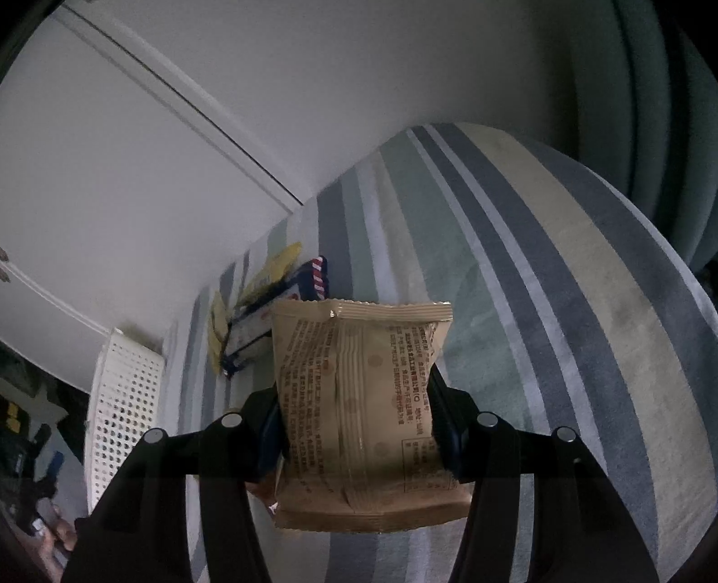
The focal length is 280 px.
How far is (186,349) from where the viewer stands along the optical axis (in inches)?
11.56

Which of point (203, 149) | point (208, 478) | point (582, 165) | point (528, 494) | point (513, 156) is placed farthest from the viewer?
point (203, 149)

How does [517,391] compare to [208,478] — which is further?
[517,391]

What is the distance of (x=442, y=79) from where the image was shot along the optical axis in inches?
7.62

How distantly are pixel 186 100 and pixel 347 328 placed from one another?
0.734ft

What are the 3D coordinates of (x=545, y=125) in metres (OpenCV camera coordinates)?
(0.218, -0.197, 0.231)

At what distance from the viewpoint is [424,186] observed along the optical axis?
181 mm

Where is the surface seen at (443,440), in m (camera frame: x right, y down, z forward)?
(0.026, 0.046, 0.075)

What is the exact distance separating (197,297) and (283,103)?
0.873 ft

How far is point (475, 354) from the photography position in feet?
0.376

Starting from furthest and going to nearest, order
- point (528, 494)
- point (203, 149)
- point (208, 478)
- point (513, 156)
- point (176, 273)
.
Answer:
point (176, 273) → point (203, 149) → point (513, 156) → point (528, 494) → point (208, 478)

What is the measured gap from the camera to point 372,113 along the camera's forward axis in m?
0.214

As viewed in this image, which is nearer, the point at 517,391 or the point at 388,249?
the point at 517,391

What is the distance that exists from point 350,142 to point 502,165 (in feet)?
0.464

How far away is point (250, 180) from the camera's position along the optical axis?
232 millimetres

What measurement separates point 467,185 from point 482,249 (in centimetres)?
5.1

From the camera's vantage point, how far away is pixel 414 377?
0.297ft

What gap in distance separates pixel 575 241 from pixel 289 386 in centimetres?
14.1

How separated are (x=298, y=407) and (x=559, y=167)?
184 mm

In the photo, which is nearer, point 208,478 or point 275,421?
point 208,478

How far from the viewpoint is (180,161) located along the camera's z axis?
0.634 ft

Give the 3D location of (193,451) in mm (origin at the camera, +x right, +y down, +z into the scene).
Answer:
(-51, 49, 65)

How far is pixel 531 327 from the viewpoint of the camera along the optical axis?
10.4cm
